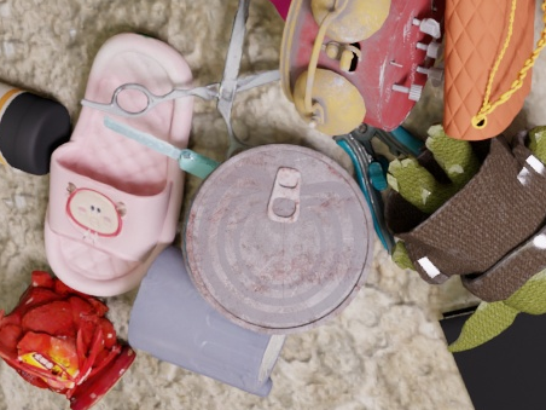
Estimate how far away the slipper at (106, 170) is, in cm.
83.6
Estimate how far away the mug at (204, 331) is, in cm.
85.8
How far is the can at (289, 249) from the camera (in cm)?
77.3
